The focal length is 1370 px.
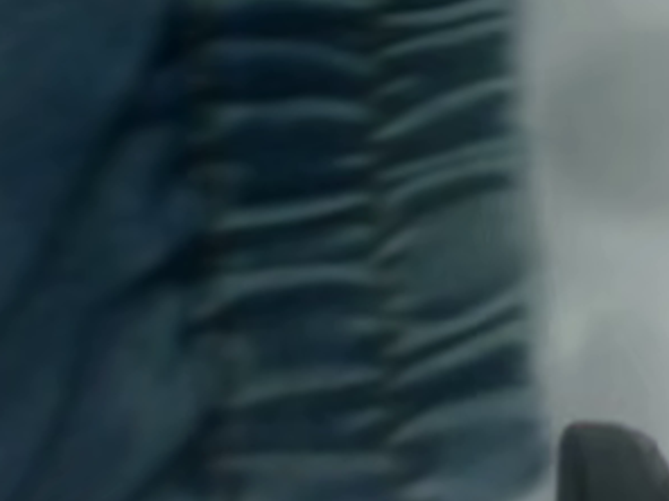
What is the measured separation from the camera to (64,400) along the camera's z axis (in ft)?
0.609

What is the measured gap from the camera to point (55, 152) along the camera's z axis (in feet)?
0.603

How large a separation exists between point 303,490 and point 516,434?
2.9 cm

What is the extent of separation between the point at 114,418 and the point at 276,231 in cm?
3.3

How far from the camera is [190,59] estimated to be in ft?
0.598

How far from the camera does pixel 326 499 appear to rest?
184 millimetres

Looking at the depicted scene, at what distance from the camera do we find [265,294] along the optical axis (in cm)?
18.3

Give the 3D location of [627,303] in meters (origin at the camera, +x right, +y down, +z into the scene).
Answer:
(0.039, 0.007, 0.186)

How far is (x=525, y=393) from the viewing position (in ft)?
0.596

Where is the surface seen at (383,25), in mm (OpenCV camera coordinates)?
(6, -30, 181)

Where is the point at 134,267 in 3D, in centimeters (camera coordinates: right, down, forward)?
(-2.7, 0.2, 18.5)

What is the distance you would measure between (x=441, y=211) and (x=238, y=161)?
2.8 cm

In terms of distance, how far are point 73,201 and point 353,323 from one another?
0.041m

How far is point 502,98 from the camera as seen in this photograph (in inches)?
7.18

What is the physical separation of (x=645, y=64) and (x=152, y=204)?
0.226ft

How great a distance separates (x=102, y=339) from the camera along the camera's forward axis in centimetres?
18.5

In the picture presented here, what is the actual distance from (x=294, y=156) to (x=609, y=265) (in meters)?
0.045

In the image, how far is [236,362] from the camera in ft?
0.603
